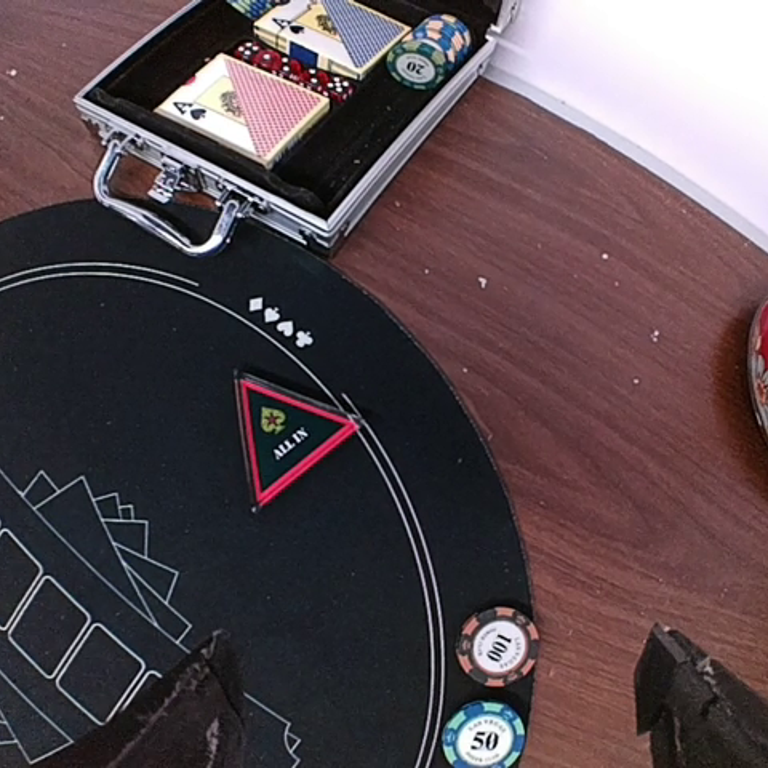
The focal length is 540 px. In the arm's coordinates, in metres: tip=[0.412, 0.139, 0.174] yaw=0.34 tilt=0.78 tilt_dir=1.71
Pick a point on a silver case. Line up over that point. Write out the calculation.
Silver case: at (242, 200)
Going straight down, the gripper lands at: (380, 609)
Offset right in the image ~ -0.082 m
Offset up in the image ~ 0.201 m
Image right, in the arm's axes = (cos(yaw), sin(yaw)) = (cos(0.34), sin(0.34)) = (0.943, 0.333)
Image up, in the arm's axes = (-sin(yaw), cos(yaw)) = (-0.333, 0.943)
Move = offset right * image right + offset up * image up = -0.082 * (0.943, 0.333) + 0.201 * (-0.333, 0.943) = (-0.144, 0.162) m
New position = tip + move = (0.412, 0.139) + (-0.144, 0.162) = (0.268, 0.301) m
Distance to move = sqrt((-0.144)**2 + 0.162**2) = 0.217 m
Lined up to begin with (within 0.02 m)? 0.217 >= 0.02, so no
